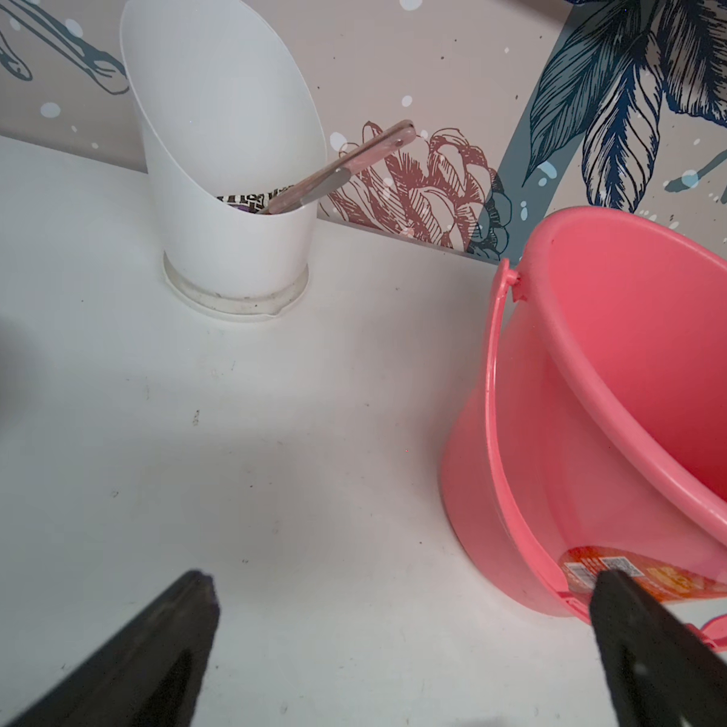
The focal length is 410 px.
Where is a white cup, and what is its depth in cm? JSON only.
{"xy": [233, 134], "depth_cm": 31.0}
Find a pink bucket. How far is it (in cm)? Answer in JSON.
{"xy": [621, 443], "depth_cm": 13.8}
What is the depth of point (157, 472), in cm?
25.0
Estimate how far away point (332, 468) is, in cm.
28.7
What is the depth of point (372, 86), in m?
0.422
